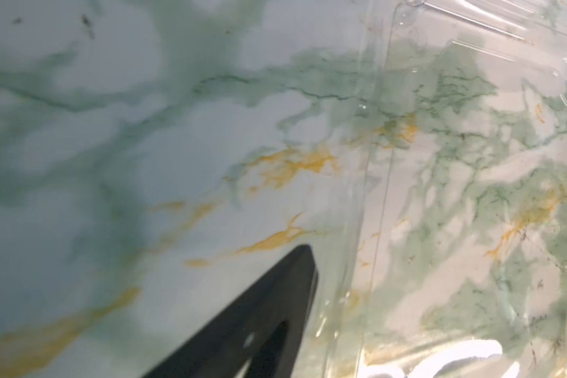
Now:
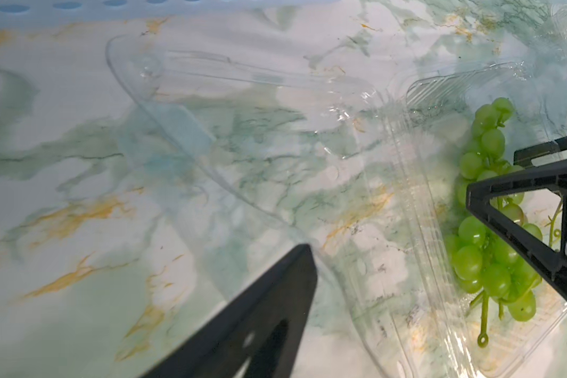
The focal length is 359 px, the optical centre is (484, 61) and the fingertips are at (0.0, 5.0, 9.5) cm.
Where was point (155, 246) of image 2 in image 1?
[357, 216]
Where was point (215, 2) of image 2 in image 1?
out of view
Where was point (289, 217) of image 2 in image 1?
[472, 207]
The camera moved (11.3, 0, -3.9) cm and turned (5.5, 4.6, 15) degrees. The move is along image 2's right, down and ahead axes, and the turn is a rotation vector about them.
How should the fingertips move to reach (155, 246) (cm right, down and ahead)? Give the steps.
Same point in image 1: (357, 216)
Lens distortion: small
Without the rotation = (357, 216) rotated by (-5.5, -4.6, -15) degrees = (370, 298)
Shift in x = 370 - 155 = 215 px
Pixels from centre = 370 - 484 = -114 px
Depth = (focal length * move right - pixels from centre * move ahead) / shift = (359 * 11.3 - (-114) * (-3.9)) / 215 = (4056.7 - 444.6) / 215 = 3612.1 / 215 = 16.8 cm
Right of the camera ≈ -15.5 cm
Down from the camera ≈ 8.2 cm
From the fingertips = (right, down, depth) - fingertips = (-15.5, 8.2, 16.8) - (0.0, 5.0, 9.5) = (-15.5, 3.2, 7.3) cm
Between the fingers? no
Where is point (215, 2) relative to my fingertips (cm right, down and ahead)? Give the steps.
Same point in image 1: out of view, so can't triangulate
Depth ≈ 20.2 cm
Right of the camera ≈ -15.3 cm
Down from the camera ≈ -3.1 cm
From the fingertips = (right, down, depth) - fingertips = (-15.3, -3.1, 20.2) - (0.0, 5.0, 9.5) = (-15.3, -8.1, 10.7) cm
Between the fingers? no
